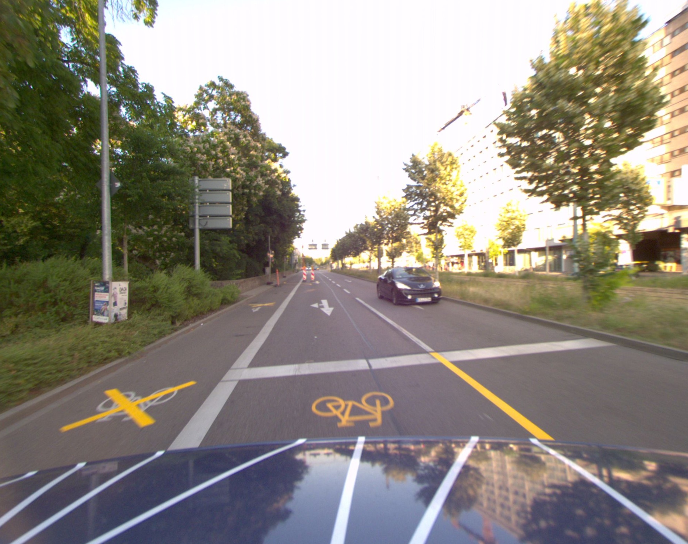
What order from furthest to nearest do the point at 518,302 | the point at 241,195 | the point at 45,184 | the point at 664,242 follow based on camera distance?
the point at 664,242 → the point at 241,195 → the point at 518,302 → the point at 45,184

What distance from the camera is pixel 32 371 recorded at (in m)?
4.76

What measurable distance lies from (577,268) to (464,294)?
5433mm

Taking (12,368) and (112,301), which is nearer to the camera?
(12,368)

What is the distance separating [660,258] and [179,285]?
55029 millimetres

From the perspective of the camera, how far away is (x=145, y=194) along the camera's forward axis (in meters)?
11.2

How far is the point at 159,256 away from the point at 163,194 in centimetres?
787

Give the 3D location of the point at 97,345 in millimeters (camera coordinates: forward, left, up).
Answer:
(6031, 4204, -1261)

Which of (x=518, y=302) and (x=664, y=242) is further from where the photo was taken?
(x=664, y=242)

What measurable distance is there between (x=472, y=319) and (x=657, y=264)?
47.4 metres

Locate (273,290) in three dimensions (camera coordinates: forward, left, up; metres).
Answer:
(23.89, 4.83, -1.27)

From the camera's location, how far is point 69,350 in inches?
223

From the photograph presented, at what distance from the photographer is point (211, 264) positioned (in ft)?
62.1

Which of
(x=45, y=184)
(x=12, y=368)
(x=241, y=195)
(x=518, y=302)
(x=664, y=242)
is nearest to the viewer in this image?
(x=12, y=368)

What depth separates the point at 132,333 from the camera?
737 centimetres

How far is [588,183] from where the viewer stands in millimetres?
7552

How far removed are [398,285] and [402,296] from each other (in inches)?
21.9

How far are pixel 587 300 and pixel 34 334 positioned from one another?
39.1ft

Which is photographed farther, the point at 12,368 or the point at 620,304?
the point at 620,304

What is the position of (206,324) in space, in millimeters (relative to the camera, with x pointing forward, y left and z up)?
(10125, 4005, -1542)

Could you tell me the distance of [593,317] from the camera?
7.37 meters

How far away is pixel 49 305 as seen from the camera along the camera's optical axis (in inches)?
282

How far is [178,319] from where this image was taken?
9.52m
